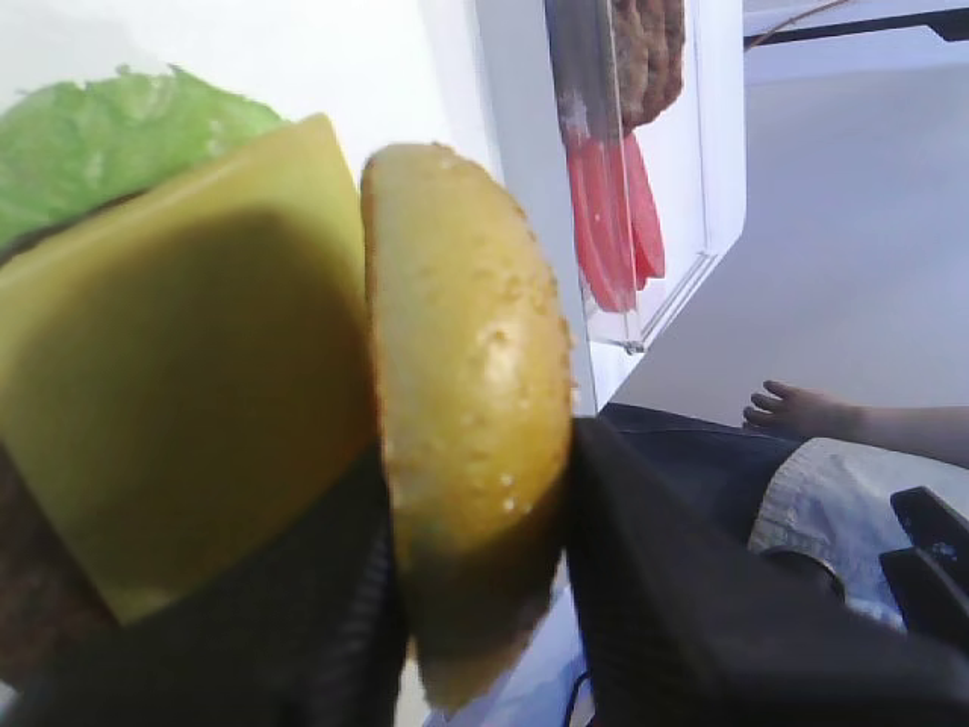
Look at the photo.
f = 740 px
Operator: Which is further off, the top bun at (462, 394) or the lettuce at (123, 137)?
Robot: The lettuce sits farther back.
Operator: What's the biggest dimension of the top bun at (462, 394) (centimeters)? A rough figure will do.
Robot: My estimate is 8 centimeters.
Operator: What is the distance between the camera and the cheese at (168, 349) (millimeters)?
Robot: I'd estimate 120 millimeters.
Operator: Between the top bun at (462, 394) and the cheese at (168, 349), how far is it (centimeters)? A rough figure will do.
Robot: About 6 centimeters.
